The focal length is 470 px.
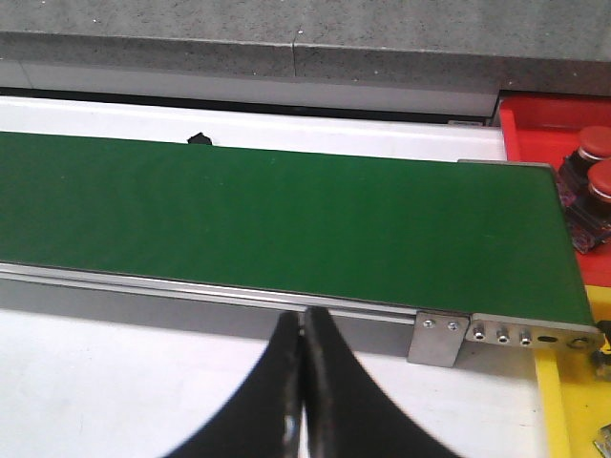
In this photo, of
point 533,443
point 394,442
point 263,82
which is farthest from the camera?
point 263,82

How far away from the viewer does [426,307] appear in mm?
308

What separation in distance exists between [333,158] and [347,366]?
335 mm

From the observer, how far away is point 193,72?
21.91 inches

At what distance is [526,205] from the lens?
36.4 centimetres

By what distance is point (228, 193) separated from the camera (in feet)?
1.271

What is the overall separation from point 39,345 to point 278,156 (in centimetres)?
24.9

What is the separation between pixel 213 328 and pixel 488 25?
424mm

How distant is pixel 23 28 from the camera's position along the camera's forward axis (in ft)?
1.844

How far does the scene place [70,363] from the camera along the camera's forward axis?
0.370m

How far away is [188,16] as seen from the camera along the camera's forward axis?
55.9 cm

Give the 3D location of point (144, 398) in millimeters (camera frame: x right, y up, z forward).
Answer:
(-115, -132, 347)

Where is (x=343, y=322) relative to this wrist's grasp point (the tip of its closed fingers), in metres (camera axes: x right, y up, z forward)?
(0.030, -0.052, 0.263)

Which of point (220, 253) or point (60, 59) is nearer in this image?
point (220, 253)

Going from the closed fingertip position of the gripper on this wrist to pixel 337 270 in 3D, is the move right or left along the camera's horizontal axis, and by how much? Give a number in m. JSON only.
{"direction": "right", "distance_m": 0.022}

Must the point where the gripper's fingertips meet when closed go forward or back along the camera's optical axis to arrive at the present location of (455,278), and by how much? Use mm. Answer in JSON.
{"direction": "forward", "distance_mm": 205}

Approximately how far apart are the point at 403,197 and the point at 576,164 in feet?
0.565

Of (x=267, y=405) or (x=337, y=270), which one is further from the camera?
(x=337, y=270)

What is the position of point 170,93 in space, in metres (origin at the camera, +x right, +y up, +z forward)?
(-0.166, 0.156, 0.595)

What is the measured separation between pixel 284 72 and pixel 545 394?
398 millimetres

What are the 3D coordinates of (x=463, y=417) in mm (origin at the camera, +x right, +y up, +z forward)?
(111, -137, 326)

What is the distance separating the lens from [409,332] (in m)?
0.361

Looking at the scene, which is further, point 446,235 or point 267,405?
point 446,235

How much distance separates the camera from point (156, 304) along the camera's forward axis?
1.317 feet

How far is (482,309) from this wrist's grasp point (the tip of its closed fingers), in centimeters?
22.1

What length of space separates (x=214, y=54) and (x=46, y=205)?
24.7cm

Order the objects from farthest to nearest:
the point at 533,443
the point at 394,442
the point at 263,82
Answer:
the point at 263,82 > the point at 533,443 > the point at 394,442
